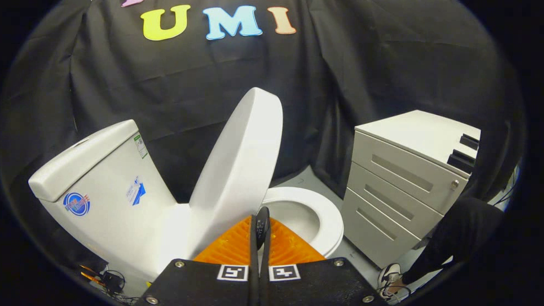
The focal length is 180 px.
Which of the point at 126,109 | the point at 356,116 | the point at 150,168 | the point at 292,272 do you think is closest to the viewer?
the point at 292,272

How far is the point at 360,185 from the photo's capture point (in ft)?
1.65

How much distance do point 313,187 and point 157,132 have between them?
38.31 inches

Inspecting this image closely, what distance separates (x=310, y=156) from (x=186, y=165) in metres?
0.84

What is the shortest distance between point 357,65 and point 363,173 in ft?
2.57

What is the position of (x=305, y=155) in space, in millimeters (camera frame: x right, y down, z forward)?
(240, 22, 1265)

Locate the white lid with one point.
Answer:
(241, 158)

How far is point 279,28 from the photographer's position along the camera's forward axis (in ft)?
3.03

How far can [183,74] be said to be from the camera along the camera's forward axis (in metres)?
0.80

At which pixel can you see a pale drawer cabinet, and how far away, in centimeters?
(400, 185), 35.7 centimeters

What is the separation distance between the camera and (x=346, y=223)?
597 mm

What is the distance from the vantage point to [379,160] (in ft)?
1.36

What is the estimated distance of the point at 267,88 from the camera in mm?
1001

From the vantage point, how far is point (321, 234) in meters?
0.33

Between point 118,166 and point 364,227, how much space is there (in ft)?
2.27

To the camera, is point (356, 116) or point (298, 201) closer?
point (298, 201)

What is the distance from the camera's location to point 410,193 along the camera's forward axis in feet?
1.08

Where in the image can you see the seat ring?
(327, 223)

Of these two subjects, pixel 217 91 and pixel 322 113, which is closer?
pixel 217 91

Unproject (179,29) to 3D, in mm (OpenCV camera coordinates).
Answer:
(-526, -810, 700)
